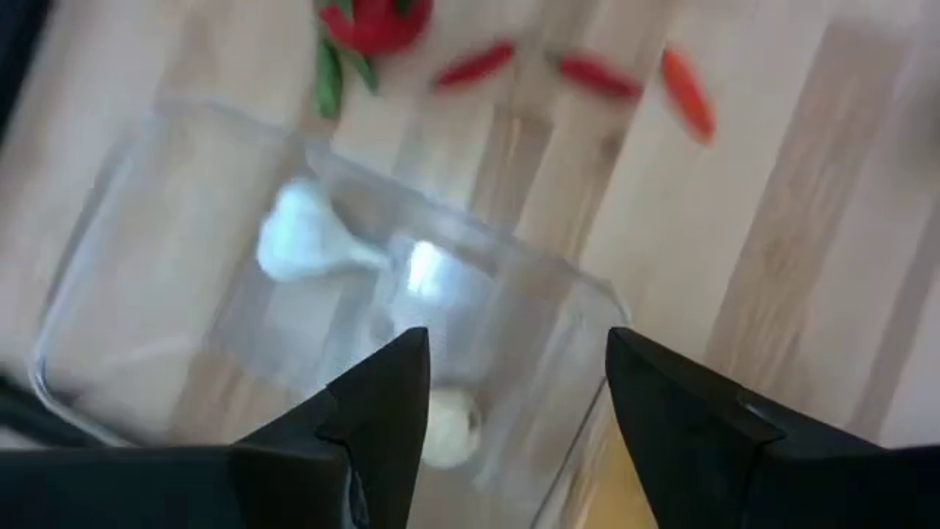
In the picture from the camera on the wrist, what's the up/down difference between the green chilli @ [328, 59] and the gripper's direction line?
7.8 cm up
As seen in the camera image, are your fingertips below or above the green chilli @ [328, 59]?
below
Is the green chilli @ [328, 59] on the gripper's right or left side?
left
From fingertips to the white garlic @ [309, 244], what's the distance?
18.0 cm
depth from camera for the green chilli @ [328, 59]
30.3 cm
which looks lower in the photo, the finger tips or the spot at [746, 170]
the finger tips
